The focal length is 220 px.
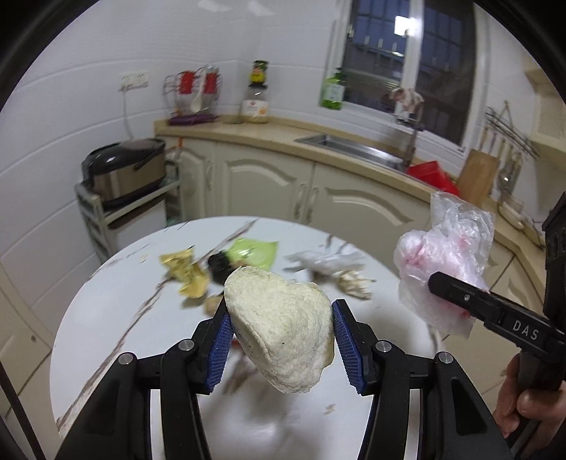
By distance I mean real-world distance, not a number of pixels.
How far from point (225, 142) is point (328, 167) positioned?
1.381 ft

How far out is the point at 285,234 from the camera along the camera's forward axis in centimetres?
46.1

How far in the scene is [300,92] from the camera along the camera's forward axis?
42.39 inches

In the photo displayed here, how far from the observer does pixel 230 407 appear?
196 millimetres

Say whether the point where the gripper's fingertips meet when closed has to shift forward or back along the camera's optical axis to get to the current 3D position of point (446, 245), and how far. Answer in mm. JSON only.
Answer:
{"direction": "forward", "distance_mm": 43}

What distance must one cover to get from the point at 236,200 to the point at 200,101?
59.0 cm

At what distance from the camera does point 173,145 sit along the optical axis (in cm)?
92.5

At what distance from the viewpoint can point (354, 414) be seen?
201mm

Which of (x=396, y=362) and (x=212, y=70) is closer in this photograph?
(x=396, y=362)

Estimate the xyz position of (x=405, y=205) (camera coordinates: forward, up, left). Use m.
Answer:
(0.667, 0.149, -0.398)

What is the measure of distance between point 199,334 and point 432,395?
0.301ft

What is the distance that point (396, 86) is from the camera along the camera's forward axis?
0.91 m

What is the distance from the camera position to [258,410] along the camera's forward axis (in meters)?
0.20

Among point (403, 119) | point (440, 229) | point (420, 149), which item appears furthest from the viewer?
point (420, 149)

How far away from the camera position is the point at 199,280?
0.994ft

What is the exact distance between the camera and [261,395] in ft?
0.70

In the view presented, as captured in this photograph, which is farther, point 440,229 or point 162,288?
point 162,288

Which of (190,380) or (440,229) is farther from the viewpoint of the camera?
(440,229)

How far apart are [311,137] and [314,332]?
3.297ft

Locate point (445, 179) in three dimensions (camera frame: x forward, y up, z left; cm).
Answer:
(73.9, 29.4, -66.8)

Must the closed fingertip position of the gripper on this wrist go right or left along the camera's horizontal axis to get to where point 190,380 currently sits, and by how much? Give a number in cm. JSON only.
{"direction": "left", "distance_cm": 3.0}

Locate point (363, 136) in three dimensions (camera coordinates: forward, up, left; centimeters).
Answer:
(108.6, 62.3, -43.1)

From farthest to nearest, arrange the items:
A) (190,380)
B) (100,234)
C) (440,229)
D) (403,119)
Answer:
(403,119) → (100,234) → (440,229) → (190,380)

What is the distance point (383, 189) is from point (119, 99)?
1158 mm

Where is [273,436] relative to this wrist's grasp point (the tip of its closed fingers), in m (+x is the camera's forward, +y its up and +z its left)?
(0.047, -0.155, 0.010)

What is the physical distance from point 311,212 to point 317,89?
78.5 cm

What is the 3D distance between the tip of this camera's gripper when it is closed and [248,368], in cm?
15.3
